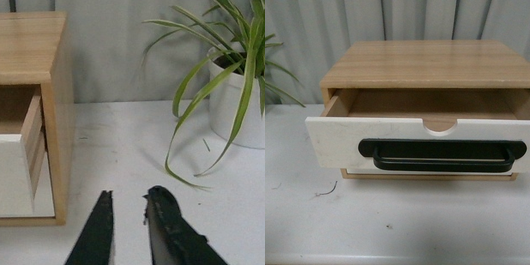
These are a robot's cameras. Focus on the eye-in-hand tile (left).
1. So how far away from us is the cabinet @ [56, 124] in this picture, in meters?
0.342 m
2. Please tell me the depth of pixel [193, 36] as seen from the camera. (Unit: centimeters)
63.6 cm
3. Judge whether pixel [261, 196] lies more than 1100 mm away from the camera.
no
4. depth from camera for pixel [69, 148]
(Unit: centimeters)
48.9 cm
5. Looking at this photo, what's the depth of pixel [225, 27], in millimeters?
633 mm
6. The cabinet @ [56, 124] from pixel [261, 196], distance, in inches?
12.3 in
